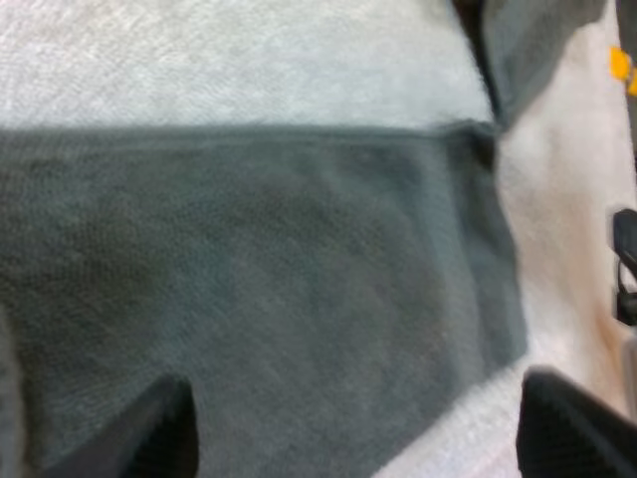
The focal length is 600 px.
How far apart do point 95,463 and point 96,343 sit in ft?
0.373

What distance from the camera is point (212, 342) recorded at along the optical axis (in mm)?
209

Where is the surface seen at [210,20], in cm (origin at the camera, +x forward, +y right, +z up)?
(21.4, -4.2, 8.0)

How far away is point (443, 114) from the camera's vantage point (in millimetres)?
326

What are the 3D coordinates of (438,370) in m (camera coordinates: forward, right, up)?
(0.309, 0.055, -0.062)

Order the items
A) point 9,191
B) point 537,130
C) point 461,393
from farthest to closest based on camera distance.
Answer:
point 537,130, point 461,393, point 9,191

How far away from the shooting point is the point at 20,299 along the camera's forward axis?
0.164m

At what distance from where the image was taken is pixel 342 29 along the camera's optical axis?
267 mm

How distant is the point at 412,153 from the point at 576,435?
23.0 cm

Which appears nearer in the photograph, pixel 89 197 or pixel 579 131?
pixel 89 197

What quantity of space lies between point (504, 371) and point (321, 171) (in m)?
0.181

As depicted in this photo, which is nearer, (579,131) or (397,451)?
(397,451)

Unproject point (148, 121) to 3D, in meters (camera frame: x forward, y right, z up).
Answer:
(0.194, -0.058, 0.041)

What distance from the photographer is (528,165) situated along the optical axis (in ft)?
1.313

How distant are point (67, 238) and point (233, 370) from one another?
7.4 cm

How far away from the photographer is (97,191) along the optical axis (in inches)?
7.13

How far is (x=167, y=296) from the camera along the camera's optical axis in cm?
19.7

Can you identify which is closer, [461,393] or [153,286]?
[153,286]

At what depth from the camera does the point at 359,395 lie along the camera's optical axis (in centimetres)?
26.4

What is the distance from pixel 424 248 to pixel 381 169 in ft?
0.161

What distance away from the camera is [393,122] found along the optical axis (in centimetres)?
29.3

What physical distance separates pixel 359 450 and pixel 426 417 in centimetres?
5.1

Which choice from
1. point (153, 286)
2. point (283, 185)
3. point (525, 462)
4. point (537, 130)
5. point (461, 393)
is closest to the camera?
point (525, 462)
